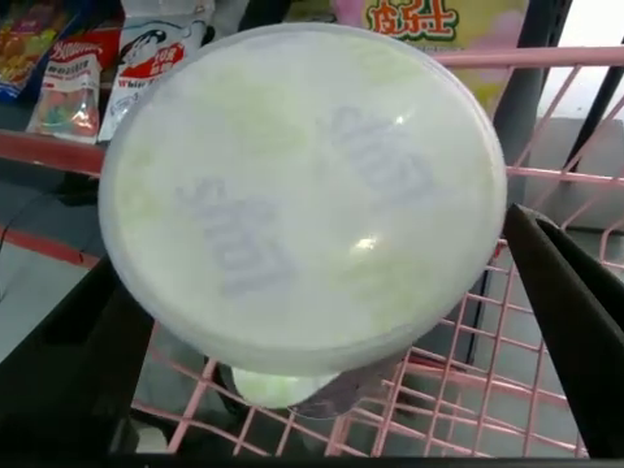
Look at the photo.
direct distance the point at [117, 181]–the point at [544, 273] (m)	0.095
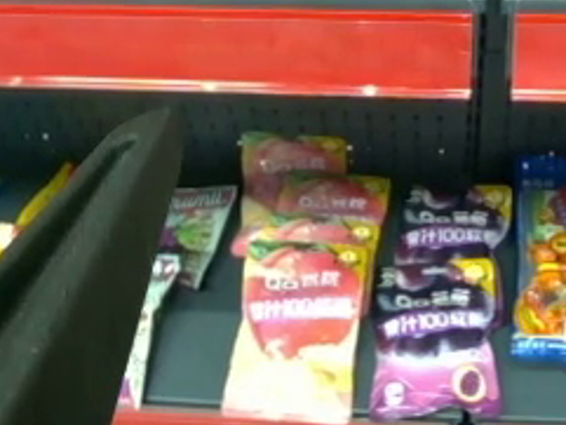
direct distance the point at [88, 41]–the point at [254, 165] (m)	0.446
